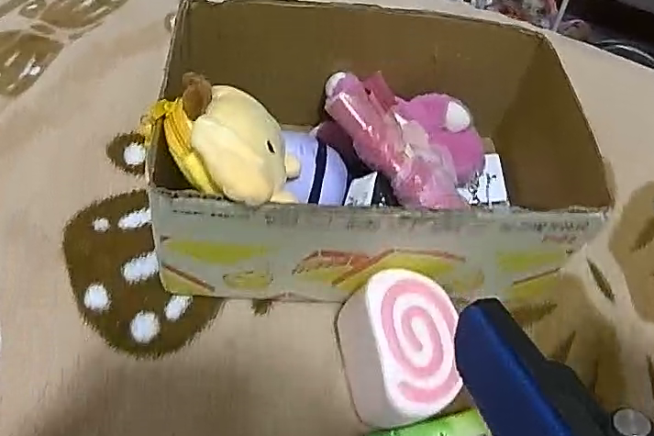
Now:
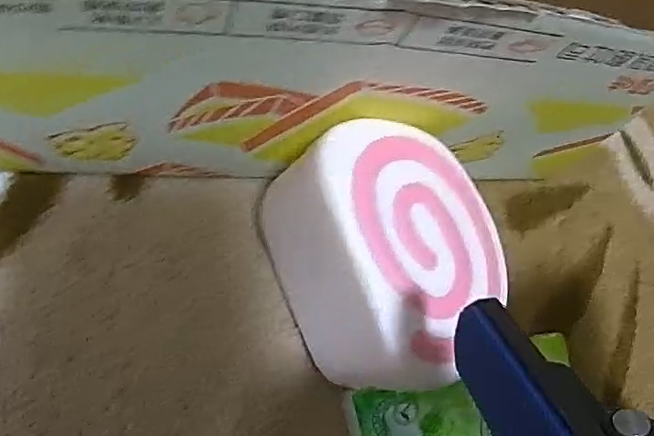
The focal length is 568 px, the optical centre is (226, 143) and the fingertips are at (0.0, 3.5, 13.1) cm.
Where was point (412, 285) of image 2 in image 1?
[411, 366]
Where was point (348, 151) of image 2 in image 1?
[380, 289]
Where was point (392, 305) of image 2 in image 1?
[399, 380]
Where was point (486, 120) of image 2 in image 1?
[468, 266]
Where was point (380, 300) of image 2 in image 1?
[392, 378]
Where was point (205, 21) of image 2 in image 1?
[318, 224]
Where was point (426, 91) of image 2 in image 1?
[428, 252]
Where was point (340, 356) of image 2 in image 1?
[370, 409]
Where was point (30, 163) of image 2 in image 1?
[206, 291]
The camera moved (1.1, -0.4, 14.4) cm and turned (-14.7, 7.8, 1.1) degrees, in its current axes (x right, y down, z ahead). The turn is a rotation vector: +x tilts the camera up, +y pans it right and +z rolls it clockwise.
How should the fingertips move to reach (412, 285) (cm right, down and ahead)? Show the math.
Same point in image 1: (411, 366)
Lens distortion: too large to triangulate
Depth ~ 14.0 cm
Right of the camera ~ 4.9 cm
Down from the camera ~ 3.7 cm
Offset = (right, down, depth) - fingertips = (4.9, 3.7, 14.0) - (0.0, 3.5, 13.1) = (4.9, 0.2, 0.9) cm
Between the fingers? maybe
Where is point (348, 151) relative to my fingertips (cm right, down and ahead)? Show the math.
Same point in image 1: (380, 289)
Lens distortion: too large to triangulate
Depth ~ 15.2 cm
Right of the camera = (x - centre x) * depth / focal length = (348 - 226) * 15.2 / 568 = 3.3 cm
Down from the camera = (y - centre y) * depth / focal length = (151 - 143) * 15.2 / 568 = 0.2 cm
Offset = (right, down, depth) - fingertips = (3.3, 0.2, 15.2) - (0.0, 3.5, 13.1) = (3.3, -3.3, 2.1) cm
Between the fingers? no
